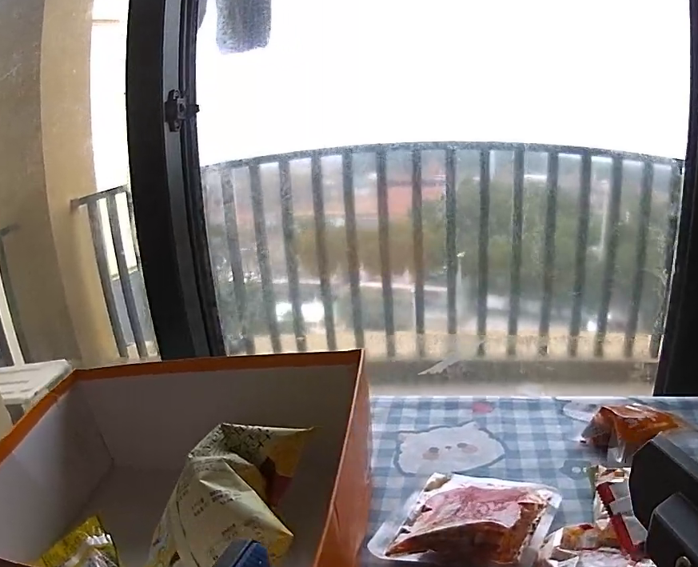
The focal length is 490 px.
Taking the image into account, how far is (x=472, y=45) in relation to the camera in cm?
61.2

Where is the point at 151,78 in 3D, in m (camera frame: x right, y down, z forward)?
(-0.295, -0.306, 0.632)

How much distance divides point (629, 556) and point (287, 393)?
285 mm

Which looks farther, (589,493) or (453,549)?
(589,493)

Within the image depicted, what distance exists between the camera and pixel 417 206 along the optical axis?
2.288 feet

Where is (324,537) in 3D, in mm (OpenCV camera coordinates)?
(-14, 107, 191)

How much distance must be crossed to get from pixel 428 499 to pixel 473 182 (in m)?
0.459

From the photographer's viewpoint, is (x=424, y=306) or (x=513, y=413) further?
(x=424, y=306)

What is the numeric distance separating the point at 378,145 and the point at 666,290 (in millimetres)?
481

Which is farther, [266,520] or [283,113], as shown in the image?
[283,113]

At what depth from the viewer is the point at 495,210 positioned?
677mm

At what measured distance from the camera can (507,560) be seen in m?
0.264

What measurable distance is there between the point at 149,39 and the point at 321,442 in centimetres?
61.1

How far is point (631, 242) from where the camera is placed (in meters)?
0.641

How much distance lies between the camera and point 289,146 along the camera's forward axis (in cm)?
70.4

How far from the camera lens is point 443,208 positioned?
69.0cm

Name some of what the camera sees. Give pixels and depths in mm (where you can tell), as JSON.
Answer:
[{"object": "window", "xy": [443, 89]}, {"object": "small yellow packet", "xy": [81, 557], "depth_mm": 290}, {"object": "large yellow snack bag", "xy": [220, 504], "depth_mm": 248}, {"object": "orange packet", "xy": [631, 422], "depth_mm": 370}]

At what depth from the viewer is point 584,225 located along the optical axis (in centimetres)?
65.3
